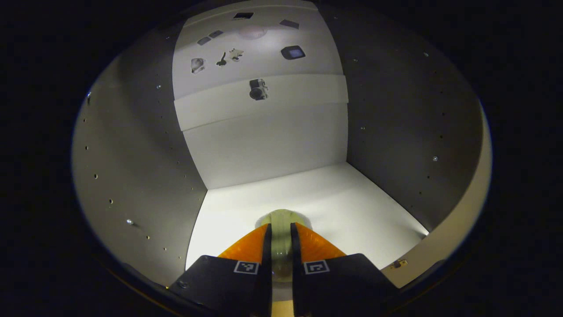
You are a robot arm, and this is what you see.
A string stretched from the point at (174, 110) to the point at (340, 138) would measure 37.1 cm.
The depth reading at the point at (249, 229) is 19.6 cm.
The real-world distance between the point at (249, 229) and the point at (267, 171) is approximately 15.2 cm.
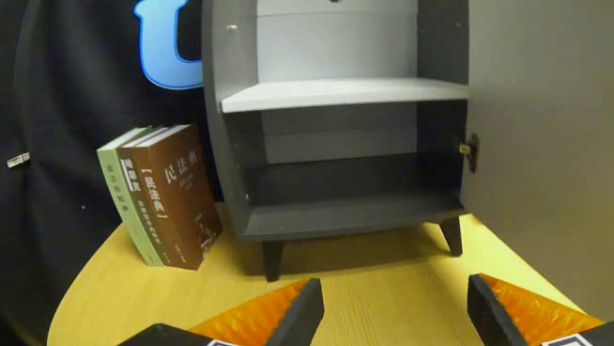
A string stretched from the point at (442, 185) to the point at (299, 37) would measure 45.6 cm.
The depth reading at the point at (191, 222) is 56.8 cm.
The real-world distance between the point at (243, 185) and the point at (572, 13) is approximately 48.6 cm.
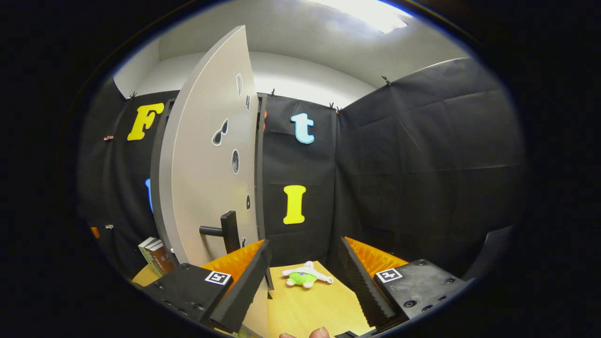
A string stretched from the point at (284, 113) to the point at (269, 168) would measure 46.1 cm.
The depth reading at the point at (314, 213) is 106.1 cm.
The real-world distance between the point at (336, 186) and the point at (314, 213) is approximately 29.0 cm.
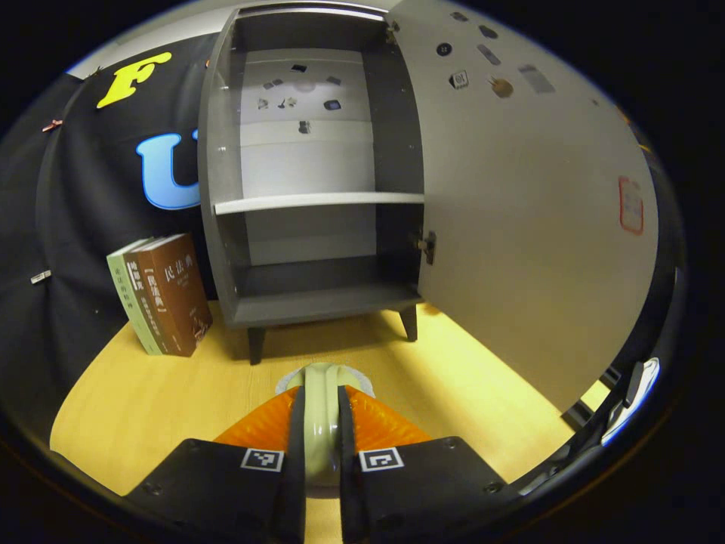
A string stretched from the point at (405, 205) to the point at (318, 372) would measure 42.9 cm.
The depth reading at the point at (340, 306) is 40.3 cm.
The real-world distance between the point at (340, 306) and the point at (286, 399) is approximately 29.4 cm.
